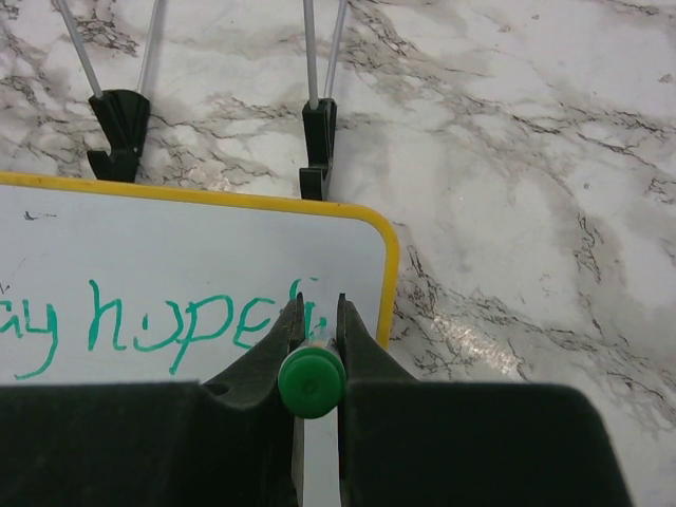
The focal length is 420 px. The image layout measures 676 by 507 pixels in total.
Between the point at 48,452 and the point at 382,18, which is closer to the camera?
the point at 48,452

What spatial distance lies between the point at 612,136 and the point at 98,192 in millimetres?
286

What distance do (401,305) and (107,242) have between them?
16.3cm

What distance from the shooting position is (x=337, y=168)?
0.276m

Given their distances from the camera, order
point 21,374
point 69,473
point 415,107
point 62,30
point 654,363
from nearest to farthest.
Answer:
point 69,473 → point 21,374 → point 654,363 → point 415,107 → point 62,30

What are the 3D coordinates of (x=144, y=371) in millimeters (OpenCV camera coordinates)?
(-97, 57, 203)

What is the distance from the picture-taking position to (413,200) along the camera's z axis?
0.264 metres

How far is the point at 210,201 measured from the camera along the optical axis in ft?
0.586

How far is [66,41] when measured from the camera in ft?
1.079

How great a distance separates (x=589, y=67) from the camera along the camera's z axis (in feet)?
0.859

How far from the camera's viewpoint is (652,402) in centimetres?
22.5

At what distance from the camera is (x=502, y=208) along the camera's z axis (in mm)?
255

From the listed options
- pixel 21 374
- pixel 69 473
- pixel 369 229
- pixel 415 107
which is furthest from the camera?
pixel 415 107

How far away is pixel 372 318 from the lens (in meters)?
0.186

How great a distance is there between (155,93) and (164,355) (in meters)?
0.208

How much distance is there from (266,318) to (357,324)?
81 millimetres

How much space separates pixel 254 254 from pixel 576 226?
191mm

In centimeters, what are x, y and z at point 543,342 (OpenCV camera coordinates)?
(11.7, 5.0, 23.9)

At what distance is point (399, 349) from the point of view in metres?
0.251

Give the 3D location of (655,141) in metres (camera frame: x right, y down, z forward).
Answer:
(0.191, -0.069, 0.248)

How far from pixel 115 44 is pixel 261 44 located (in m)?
0.120

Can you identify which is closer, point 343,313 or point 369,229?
point 343,313

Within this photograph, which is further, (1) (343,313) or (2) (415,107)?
(2) (415,107)
